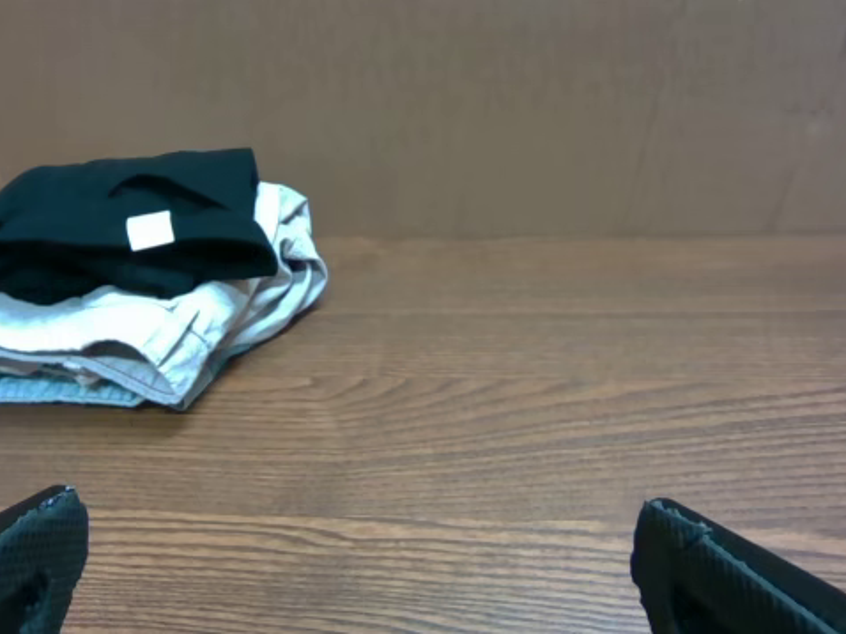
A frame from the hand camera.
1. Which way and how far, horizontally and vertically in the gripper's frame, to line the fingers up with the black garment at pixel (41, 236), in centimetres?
left: 19.0 centimetres; down: 3.3 centimetres
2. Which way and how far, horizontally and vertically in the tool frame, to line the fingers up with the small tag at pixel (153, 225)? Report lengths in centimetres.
left: 13.3 centimetres; down: 3.5 centimetres
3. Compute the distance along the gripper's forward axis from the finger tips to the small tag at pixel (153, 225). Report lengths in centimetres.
27.7 centimetres
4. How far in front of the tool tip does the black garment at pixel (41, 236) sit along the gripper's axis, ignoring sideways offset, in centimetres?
25.0 centimetres
